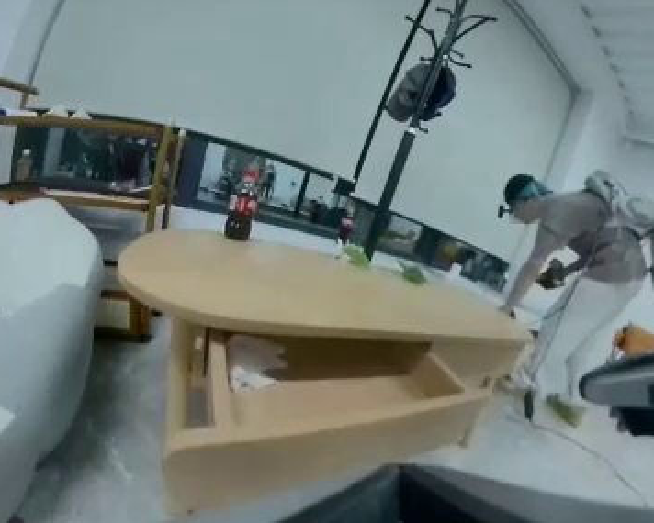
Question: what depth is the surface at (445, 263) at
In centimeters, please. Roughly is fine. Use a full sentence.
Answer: The estimated depth of the surface at (445, 263) from the camera is 211 cm.

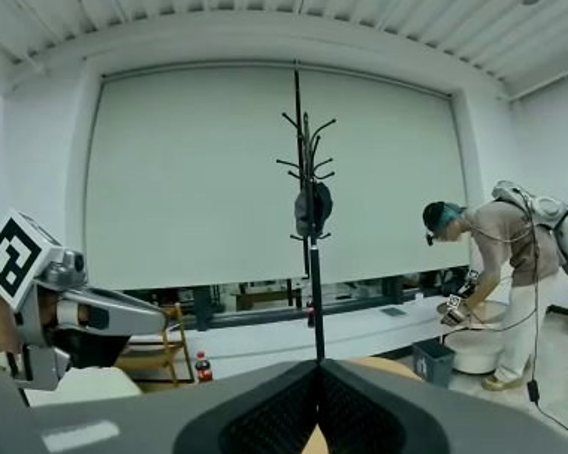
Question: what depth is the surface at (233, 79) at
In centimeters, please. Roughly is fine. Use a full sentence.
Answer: The estimated depth of the surface at (233, 79) from the camera is 175 cm.

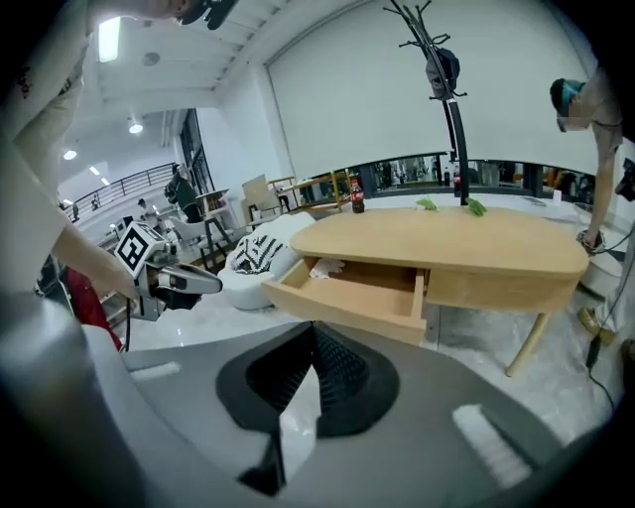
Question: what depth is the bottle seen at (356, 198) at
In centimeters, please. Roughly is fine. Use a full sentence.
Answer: The estimated depth of the bottle seen at (356, 198) from the camera is 67 cm.

